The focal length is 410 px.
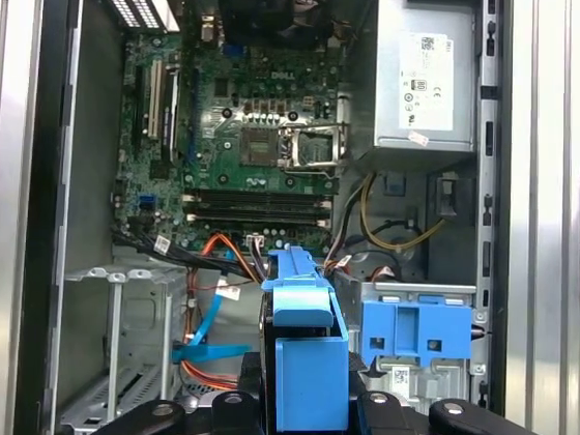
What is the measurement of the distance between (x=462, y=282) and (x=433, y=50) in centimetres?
19.0

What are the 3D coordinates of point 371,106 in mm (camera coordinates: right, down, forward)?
(67, -92, 341)

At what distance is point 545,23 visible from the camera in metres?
0.505

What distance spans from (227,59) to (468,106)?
26.7cm

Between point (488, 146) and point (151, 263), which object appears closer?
point (488, 146)

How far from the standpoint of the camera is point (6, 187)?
0.462 meters

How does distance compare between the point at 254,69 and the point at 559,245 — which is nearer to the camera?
the point at 254,69

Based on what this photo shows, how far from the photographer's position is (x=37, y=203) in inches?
11.49

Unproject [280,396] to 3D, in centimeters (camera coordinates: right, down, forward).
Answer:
(-0.3, 4.9, 11.3)

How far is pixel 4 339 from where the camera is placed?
0.456 metres

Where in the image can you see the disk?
(306,366)

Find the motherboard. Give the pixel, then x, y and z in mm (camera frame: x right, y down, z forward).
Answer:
[244,147], at (-50, -78, 456)

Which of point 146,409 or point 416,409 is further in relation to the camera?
point 416,409

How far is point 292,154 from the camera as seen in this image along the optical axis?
17.85 inches

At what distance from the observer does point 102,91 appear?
40.1 centimetres

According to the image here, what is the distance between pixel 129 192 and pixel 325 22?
269 mm

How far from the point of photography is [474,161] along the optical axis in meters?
0.327

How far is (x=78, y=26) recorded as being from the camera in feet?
0.997

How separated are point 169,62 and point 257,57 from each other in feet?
0.326
